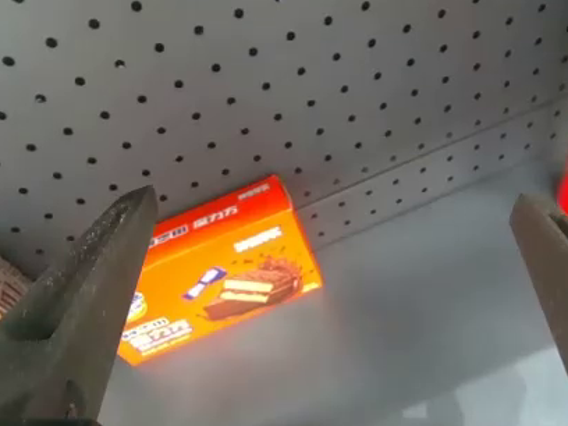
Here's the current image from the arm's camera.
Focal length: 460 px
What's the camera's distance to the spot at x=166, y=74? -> 0.265 meters.
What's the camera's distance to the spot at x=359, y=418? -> 0.294 meters.
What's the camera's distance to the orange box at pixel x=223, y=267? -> 0.322 meters.
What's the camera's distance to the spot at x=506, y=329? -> 0.306 meters.
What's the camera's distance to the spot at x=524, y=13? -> 0.306 meters.
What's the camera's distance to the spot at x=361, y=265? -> 0.373 meters.
